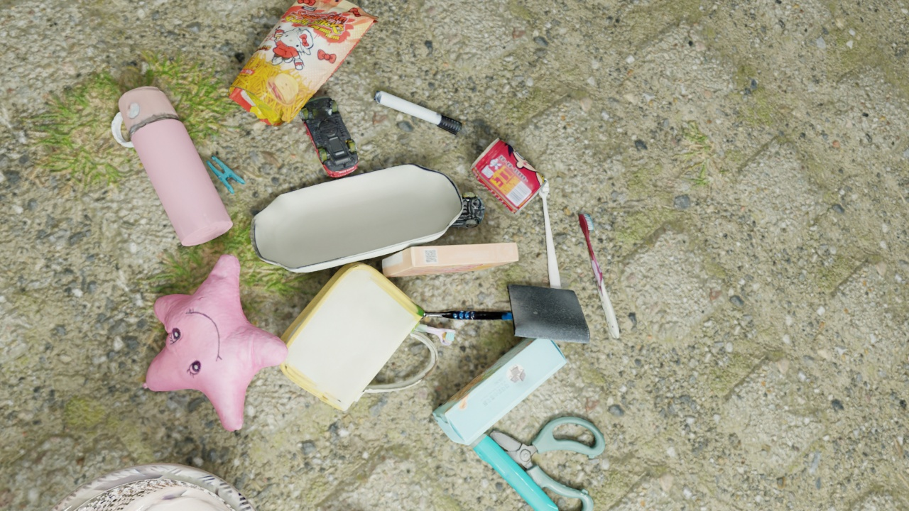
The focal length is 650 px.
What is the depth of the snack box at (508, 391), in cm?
84.1
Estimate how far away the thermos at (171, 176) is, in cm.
81.0
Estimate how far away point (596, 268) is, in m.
0.936
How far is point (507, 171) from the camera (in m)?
0.880
